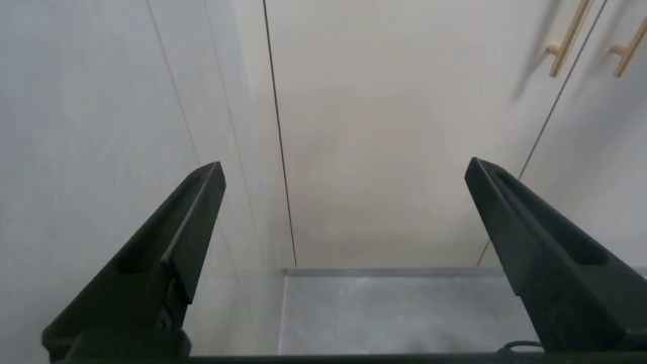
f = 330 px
Where along the depth axis is the point at (244, 140), counting from the camera, in mm? Roughly is fine. Format: JSON
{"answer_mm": 450}

Where along the depth axis is the point at (609, 131), counting from the camera, in mm? Roughly is fine. Format: JSON
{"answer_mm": 496}

Where along the depth axis is the point at (295, 42), counting from the camera, in mm? Roughly is fine. Format: JSON
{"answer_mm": 403}

Where along the depth axis is the point at (245, 58), counting from the camera, in mm? Roughly is fine. Format: JSON
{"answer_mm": 446}

Where along the depth axis is the point at (334, 329), counting from the camera, in mm? Roughly is fine. Format: JSON
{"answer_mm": 756}

Where along the depth axis is the point at (237, 32), counting from the camera, in mm? Roughly is fine. Format: JSON
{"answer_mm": 417}

Camera-to-point at (191, 164) range, in mm? Roughly is fine. Format: JSON
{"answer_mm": 293}

